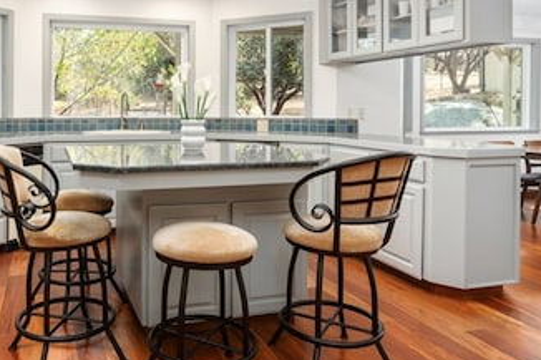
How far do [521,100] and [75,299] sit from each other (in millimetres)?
6569

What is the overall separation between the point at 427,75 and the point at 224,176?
468 cm

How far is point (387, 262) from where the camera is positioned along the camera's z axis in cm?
384

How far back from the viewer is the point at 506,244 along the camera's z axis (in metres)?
3.52

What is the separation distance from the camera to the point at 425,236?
3.47m

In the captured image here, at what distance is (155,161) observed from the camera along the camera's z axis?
2217 mm

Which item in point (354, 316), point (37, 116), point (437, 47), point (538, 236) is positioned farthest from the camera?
point (538, 236)

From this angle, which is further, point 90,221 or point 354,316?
point 354,316

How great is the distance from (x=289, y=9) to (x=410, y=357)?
3.29 metres

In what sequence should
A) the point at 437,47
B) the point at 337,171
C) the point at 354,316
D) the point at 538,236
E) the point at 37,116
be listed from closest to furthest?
the point at 337,171
the point at 354,316
the point at 437,47
the point at 37,116
the point at 538,236

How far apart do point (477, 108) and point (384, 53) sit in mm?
3281

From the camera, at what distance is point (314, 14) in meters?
4.71

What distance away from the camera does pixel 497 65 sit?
6959 millimetres

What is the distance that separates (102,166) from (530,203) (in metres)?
6.07

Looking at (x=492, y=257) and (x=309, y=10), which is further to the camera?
(x=309, y=10)

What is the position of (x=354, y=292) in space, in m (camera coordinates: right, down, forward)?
(0.48, 0.67, 3.39)

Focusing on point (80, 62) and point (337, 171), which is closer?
point (337, 171)

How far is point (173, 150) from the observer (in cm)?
275

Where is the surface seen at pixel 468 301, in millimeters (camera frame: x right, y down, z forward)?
(1128, 688, 3410)

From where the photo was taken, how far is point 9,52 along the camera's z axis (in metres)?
4.07

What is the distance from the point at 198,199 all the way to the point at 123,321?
2.57 ft

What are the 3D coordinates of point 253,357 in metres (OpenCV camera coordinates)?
(-0.09, 0.72, 2.20)

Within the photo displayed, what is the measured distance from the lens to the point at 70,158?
2.27 meters
